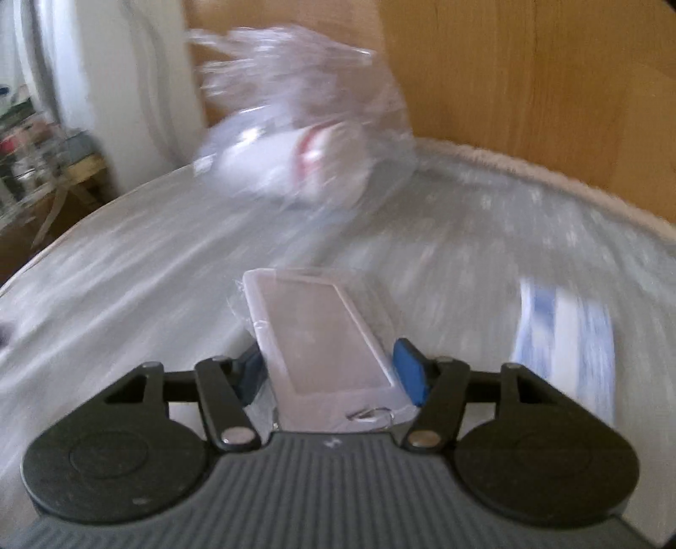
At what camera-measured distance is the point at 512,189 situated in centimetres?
23.3

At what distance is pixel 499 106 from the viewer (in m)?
0.20

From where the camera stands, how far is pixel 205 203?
28.7 cm

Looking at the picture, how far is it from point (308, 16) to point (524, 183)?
0.26m

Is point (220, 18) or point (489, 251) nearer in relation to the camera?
point (489, 251)

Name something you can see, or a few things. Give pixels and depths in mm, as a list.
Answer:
- grey flowered bedsheet [126,262]: 225 mm
- blue-and-white tissue pack [566,338]: 132 mm

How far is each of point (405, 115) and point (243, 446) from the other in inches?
9.71

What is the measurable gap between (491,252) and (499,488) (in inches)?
7.10

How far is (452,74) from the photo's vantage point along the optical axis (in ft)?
0.69

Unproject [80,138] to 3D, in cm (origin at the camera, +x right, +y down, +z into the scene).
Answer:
(-47.2, -24.4, 40.3)

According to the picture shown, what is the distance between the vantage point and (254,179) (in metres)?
0.26

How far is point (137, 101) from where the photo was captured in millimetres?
454

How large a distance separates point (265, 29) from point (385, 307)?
0.896 ft

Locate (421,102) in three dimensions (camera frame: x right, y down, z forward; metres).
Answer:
(0.081, -0.150, 0.245)

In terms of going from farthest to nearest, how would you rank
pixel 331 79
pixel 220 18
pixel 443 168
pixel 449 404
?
1. pixel 220 18
2. pixel 443 168
3. pixel 331 79
4. pixel 449 404

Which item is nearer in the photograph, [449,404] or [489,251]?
[449,404]

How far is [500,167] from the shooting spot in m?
0.23

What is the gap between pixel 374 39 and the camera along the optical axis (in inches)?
8.81
